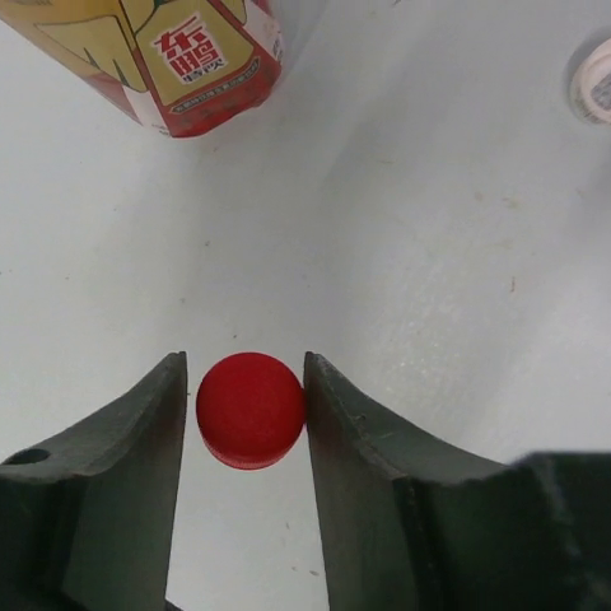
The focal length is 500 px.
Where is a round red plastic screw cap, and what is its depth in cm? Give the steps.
Pixel: (250, 406)
Opposite edges: (250, 353), (250, 469)
Span in the image = 469 − 353 = 116 px
Actual span ≈ 3.1 cm
Depth = focal length × actual span ÷ span in the image = 500 × 3.1 ÷ 116 = 13.4 cm
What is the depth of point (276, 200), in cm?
21.1
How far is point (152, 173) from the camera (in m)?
0.220
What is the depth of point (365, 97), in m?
0.199
